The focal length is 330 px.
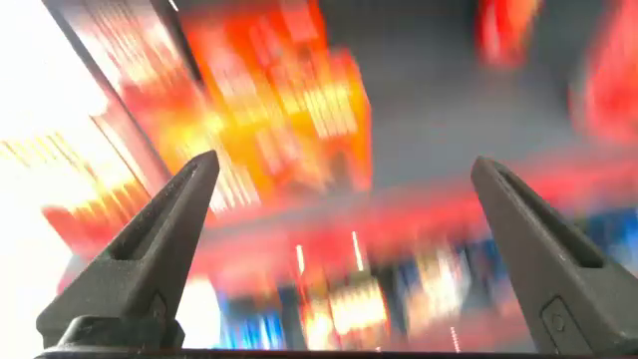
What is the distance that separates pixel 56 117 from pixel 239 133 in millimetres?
119

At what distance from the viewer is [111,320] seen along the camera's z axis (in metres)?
0.065

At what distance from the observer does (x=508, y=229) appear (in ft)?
0.330

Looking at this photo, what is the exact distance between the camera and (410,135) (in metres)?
0.342

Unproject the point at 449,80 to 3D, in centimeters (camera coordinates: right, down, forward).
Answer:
(15.7, -12.5, 40.4)

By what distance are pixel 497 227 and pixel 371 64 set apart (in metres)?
0.381

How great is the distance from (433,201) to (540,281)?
0.223 meters

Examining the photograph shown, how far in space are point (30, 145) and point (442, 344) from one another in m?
0.638

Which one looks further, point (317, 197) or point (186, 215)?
point (317, 197)

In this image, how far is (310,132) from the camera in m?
0.275

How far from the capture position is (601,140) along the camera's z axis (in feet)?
1.047

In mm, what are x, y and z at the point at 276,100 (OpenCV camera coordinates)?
(-32, -61, 246)

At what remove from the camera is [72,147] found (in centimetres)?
23.4

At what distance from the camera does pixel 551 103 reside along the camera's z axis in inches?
14.25

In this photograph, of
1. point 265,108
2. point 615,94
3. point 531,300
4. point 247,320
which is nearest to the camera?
point 531,300

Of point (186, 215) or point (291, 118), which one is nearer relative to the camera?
point (186, 215)

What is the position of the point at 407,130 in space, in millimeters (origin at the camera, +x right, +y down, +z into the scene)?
(91, -55, 347)

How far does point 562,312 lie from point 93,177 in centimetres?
29.6

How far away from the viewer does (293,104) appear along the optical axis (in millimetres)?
252

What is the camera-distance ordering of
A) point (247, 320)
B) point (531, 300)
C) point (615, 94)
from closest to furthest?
point (531, 300) < point (615, 94) < point (247, 320)

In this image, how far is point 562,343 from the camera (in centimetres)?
7.8

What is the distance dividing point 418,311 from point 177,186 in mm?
562
